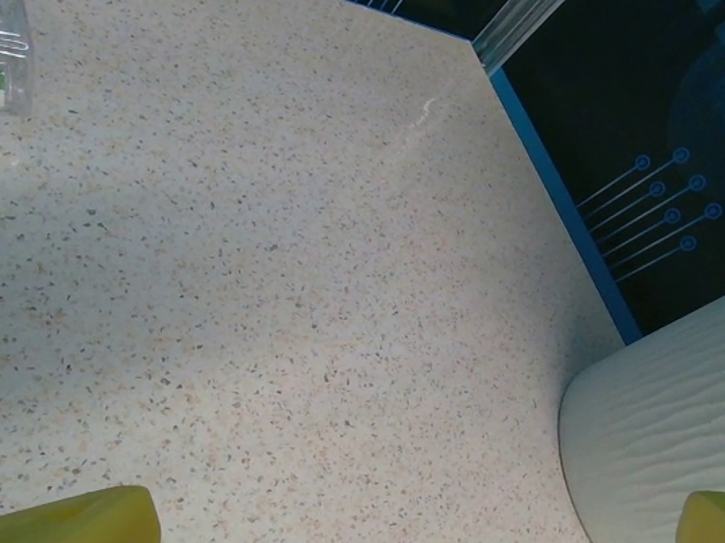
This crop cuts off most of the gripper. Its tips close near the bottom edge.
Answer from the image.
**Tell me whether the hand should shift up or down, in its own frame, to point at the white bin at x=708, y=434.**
Down.

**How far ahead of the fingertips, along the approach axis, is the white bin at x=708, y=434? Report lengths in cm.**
21.3 cm.

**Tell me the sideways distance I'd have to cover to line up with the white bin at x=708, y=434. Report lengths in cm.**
Right 19.5 cm.

